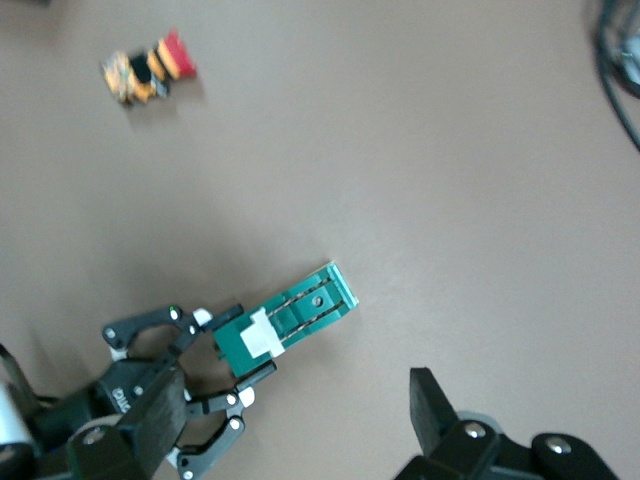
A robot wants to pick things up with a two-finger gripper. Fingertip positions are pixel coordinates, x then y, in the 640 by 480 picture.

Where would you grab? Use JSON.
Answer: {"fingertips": [[107, 95], [187, 41]]}

